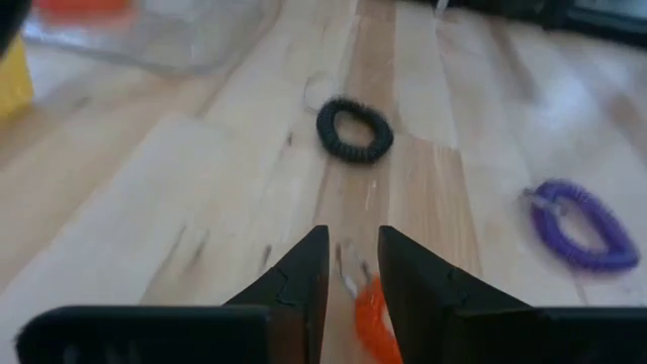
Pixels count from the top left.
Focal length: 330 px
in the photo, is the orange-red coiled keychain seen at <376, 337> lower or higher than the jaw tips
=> lower
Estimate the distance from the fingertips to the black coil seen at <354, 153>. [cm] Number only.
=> 7.7
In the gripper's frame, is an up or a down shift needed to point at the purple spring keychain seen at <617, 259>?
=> down
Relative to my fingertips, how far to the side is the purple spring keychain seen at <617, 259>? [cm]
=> right by 12.6
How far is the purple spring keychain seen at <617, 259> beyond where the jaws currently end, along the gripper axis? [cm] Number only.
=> 3.5
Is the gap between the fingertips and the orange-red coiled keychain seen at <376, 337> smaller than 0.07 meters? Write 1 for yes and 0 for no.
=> 1
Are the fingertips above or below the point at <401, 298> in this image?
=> above
